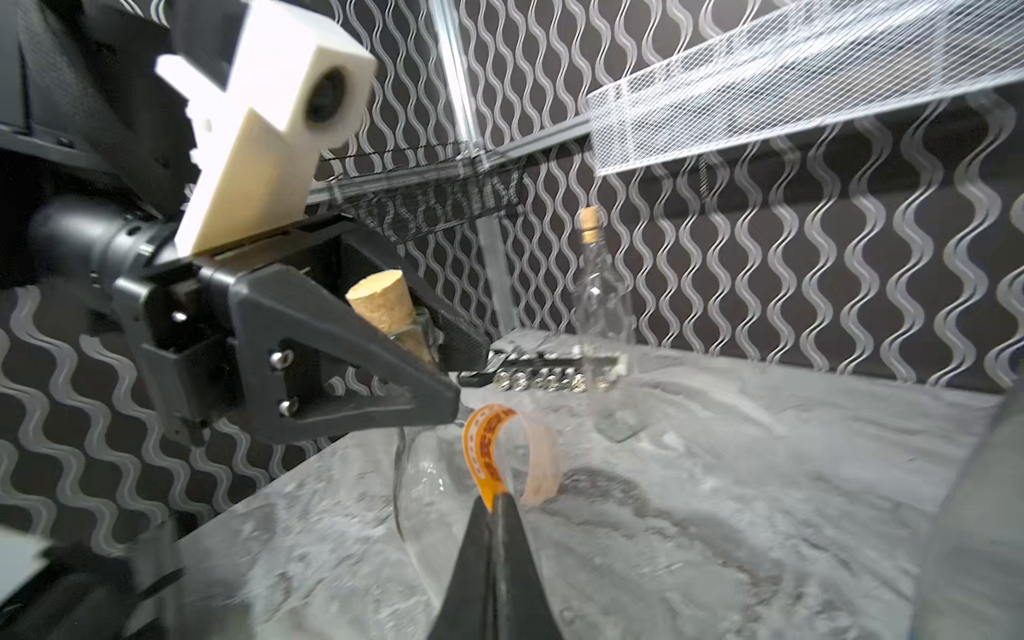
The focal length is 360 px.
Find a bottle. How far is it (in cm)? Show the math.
Pixel: (602, 310)
Edge pixels: (577, 328), (632, 320)
Size in the image = √((632 − 577)² + (328 − 320)²) = 56 px
True size ≈ 6.5 cm
Depth = focal length × true size ÷ size in the image = 360 × 6.5 ÷ 56 = 41.8 cm
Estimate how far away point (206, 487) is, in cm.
55.5
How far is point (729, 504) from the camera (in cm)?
35.0
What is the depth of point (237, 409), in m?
0.138
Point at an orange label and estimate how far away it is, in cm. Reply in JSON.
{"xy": [492, 414], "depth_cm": 13.4}
